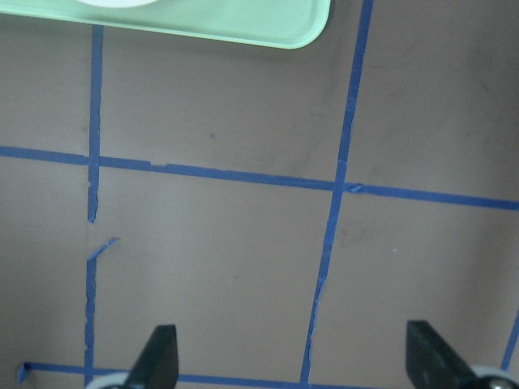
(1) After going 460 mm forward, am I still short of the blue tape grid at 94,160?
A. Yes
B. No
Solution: B.
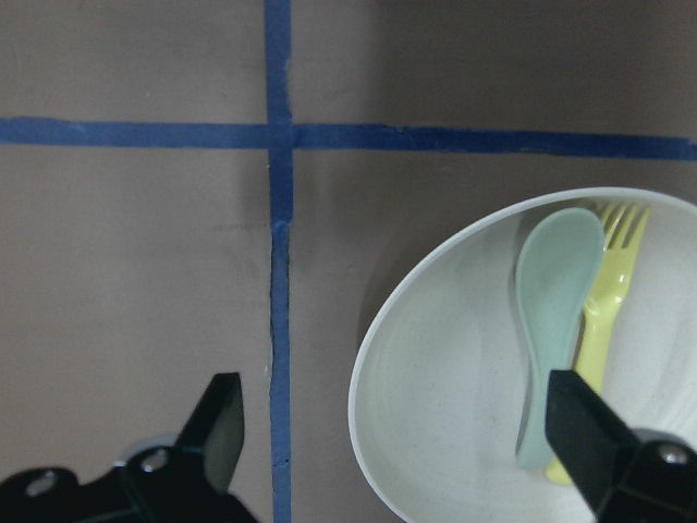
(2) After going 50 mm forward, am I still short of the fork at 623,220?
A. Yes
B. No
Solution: A.
